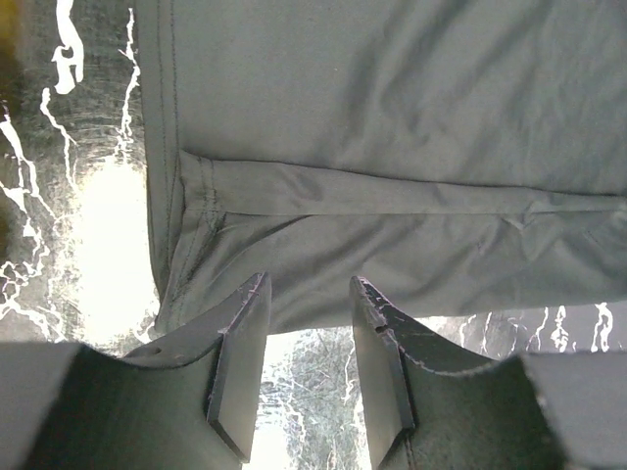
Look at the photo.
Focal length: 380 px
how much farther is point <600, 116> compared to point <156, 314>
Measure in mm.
59mm
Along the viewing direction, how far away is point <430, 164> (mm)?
267mm
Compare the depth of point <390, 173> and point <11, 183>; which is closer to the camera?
point <11, 183>
